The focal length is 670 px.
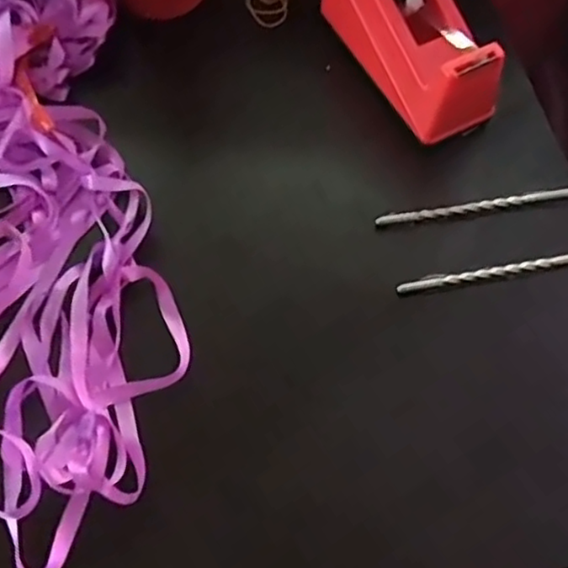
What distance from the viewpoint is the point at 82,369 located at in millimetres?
388

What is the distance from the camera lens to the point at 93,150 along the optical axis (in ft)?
1.497

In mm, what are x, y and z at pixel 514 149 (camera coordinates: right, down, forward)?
(168, -98, 482)

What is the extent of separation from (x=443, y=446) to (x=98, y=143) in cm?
32.9

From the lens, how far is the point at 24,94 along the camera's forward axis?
0.442 metres

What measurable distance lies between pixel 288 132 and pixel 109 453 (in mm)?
323

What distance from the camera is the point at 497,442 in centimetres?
47.5

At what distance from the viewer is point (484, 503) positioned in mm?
480

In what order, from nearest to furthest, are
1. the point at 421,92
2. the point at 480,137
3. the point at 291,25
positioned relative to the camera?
the point at 421,92
the point at 480,137
the point at 291,25

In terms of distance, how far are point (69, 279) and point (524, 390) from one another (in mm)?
310

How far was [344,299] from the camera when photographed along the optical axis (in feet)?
1.721

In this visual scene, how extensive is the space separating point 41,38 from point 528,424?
0.435m

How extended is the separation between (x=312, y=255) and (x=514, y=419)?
193 millimetres

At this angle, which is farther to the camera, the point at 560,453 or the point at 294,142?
the point at 294,142

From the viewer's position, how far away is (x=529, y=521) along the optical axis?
1.517 feet

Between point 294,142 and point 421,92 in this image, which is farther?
point 294,142

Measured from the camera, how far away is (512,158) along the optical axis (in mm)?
483

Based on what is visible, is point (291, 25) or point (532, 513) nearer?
point (532, 513)

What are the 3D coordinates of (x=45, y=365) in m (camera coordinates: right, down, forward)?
(-0.141, 0.048, 0.396)

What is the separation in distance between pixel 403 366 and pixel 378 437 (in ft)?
0.198

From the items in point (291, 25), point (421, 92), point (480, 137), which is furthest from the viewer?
point (291, 25)

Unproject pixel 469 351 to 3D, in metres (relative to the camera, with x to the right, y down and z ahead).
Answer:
(0.132, 0.048, 0.479)

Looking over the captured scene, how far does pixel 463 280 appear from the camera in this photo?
1.375ft
